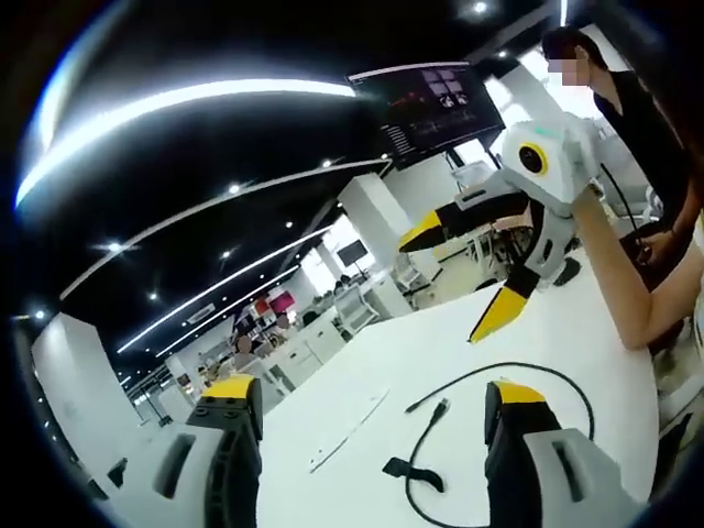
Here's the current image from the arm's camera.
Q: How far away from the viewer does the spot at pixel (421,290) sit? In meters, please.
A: 3.98m
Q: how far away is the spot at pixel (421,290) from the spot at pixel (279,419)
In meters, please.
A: 3.51m
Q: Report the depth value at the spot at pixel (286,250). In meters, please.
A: 5.45m
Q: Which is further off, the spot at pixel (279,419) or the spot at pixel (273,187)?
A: the spot at pixel (273,187)
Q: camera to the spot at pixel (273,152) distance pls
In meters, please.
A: 2.67m
